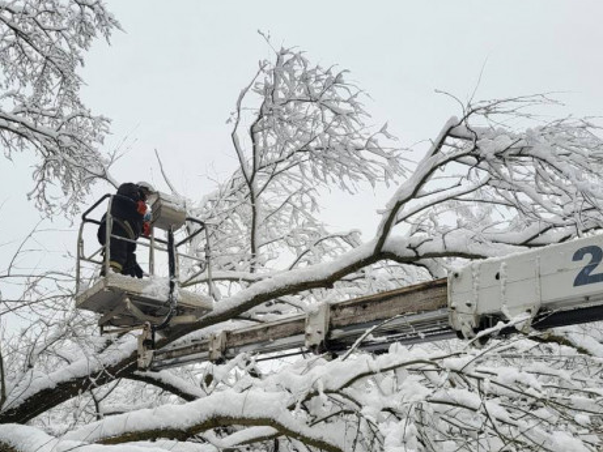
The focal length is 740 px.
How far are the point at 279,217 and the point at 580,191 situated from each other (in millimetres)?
7067

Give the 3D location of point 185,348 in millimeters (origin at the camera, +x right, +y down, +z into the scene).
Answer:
(-1245, 1308, 7888)

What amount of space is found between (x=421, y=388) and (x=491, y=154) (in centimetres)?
323

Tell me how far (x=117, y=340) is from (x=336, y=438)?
5.04 m

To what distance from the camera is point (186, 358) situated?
797 cm

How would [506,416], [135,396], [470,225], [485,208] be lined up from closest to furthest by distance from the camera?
[506,416] → [470,225] → [135,396] → [485,208]

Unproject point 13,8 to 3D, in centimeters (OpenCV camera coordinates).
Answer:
(-325, -247, 813)

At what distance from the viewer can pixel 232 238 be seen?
469 inches

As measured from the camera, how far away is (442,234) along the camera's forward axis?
6.68m

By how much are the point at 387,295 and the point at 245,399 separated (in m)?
1.77

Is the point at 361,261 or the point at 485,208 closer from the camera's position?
the point at 361,261

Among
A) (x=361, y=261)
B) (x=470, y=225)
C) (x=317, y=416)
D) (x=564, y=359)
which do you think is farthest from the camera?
(x=470, y=225)

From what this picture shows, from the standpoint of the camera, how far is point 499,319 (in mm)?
5094

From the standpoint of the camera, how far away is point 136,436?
4.69 m

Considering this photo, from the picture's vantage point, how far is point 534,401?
419cm

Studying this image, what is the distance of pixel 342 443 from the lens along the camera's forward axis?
4.23 m

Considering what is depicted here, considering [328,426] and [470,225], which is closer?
[328,426]

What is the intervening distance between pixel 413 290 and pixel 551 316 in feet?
3.37

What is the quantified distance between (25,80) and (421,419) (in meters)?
6.83

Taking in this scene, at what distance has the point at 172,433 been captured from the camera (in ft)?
14.9

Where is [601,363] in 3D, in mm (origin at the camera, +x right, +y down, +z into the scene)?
(2034, 940, 5279)

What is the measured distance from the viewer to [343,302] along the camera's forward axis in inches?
235

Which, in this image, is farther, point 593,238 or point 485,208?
point 485,208
